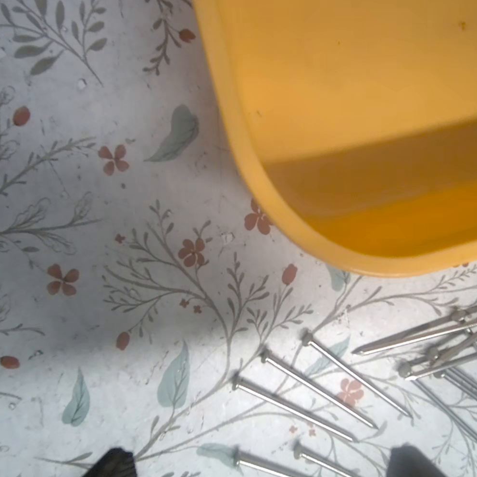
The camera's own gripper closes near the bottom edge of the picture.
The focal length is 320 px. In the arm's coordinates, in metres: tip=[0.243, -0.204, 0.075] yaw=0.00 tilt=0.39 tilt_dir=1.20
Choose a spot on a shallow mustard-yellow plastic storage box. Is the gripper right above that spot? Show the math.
Shallow mustard-yellow plastic storage box: at (388, 97)
Going straight down, the gripper lands at: (239, 377)
Offset right in the image ~ 0.069 m
Offset up in the image ~ 0.122 m
Image right, in the arm's axes = (cos(yaw), sin(yaw)) = (cos(0.00), sin(0.00)) = (1.000, 0.000)
Image up, in the arm's axes = (-sin(yaw), cos(yaw)) = (0.000, 1.000)
Move = offset right * image right + offset up * image up = 0.069 * (1.000, 0.000) + 0.122 * (0.000, 1.000) = (0.069, 0.122) m
Goal = tip + move = (0.243, -0.204) + (0.069, 0.122) = (0.312, -0.082) m
Distance to move = sqrt(0.069**2 + 0.122**2) = 0.140 m
Lined up (within 0.02 m)? 0.140 >= 0.02, so no
